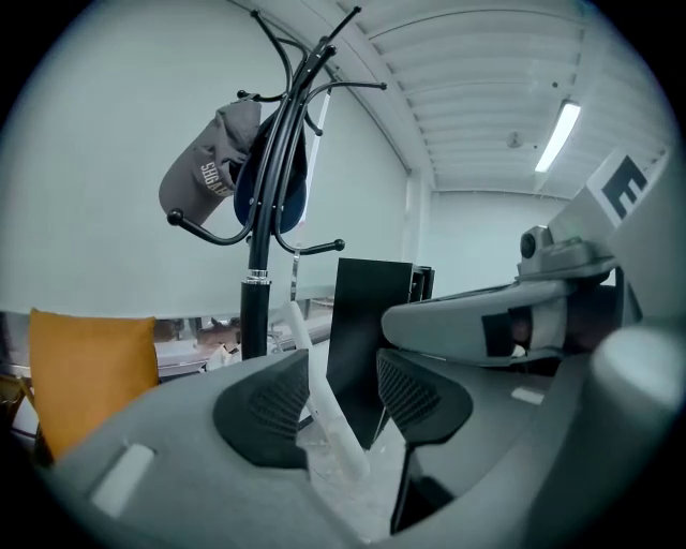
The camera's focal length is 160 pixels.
### Now determine: the black coat stand near (255, 312) or the point at (396, 293), which is farther from the camera? Answer in a sentence.
The point at (396, 293) is more distant.

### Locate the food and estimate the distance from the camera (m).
I can't spot any food.

